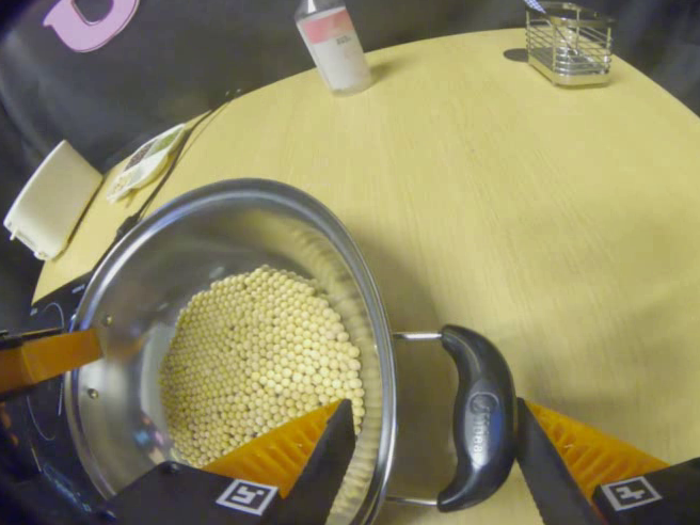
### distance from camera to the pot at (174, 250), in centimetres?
23.1

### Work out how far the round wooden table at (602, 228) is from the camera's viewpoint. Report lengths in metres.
0.174

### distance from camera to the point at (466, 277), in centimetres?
19.3

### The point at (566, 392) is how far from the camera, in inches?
5.3

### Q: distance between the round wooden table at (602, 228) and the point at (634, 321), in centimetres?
7.4

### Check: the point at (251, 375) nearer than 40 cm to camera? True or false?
True.

